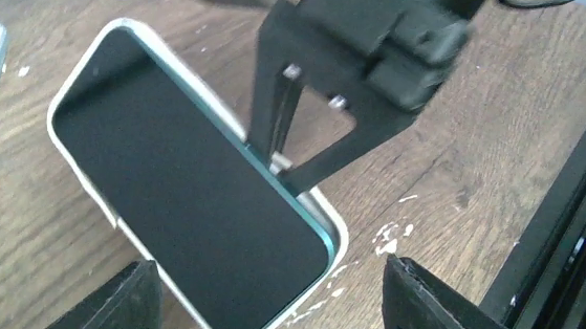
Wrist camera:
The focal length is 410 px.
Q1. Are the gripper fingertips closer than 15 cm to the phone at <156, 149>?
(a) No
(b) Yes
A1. (b)

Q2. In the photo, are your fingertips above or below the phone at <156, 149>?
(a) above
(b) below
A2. (b)

